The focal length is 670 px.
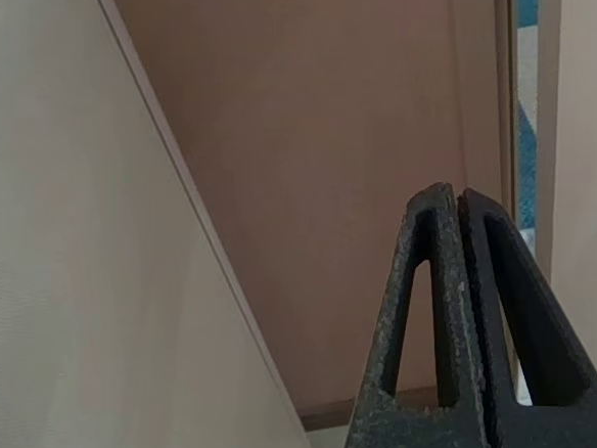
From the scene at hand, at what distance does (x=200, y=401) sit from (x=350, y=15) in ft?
1.16

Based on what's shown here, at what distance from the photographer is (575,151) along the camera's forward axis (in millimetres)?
513

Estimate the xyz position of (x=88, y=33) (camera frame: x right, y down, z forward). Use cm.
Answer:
(-12.6, -11.7, 43.0)

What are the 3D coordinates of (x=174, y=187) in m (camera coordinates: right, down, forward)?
(-0.091, -0.028, 0.518)

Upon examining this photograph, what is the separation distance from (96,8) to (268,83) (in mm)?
220

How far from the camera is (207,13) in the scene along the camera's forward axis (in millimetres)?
592

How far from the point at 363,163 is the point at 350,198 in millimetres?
52

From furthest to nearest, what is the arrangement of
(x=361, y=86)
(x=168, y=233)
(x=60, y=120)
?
(x=361, y=86), (x=168, y=233), (x=60, y=120)

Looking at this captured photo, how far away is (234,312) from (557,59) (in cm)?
33.8

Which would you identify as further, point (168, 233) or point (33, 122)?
point (168, 233)

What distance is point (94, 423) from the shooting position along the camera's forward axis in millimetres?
341

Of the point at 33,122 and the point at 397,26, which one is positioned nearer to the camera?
the point at 33,122

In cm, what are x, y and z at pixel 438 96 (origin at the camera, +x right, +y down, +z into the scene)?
(13.8, -12.6, 64.6)

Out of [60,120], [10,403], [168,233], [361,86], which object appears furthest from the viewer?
[361,86]

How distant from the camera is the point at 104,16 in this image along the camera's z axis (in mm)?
459

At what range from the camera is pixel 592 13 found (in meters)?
0.44

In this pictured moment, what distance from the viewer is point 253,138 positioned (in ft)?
2.23

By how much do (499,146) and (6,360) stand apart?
47.2 centimetres

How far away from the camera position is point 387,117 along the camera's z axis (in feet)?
2.20

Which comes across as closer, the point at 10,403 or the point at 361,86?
the point at 10,403

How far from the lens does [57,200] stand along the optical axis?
13.95 inches

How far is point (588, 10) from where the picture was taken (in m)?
0.44

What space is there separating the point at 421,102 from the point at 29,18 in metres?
0.39
